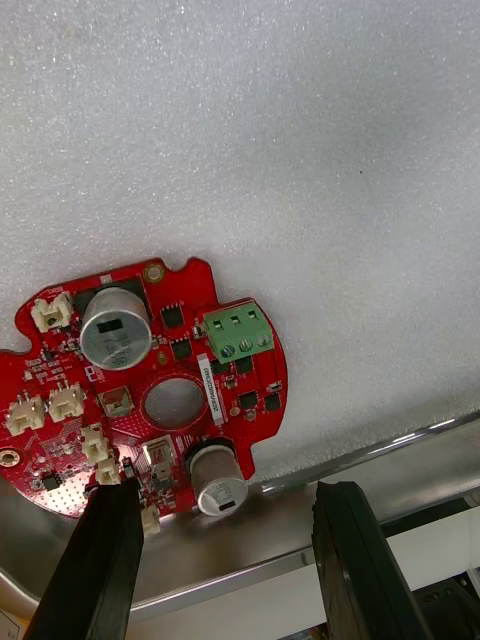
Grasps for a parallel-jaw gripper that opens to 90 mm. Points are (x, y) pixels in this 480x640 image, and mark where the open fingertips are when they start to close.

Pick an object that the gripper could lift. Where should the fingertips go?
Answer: [[156, 487], [266, 445]]

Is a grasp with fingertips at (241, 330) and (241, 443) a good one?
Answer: No

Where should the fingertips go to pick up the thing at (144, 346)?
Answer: [[76, 249], [106, 384]]

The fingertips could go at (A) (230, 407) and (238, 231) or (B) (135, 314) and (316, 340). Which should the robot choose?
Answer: A

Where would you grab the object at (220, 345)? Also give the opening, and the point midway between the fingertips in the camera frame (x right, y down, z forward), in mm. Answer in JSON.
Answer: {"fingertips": [[220, 274], [245, 371]], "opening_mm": 33, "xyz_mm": [1, 4, 111]}

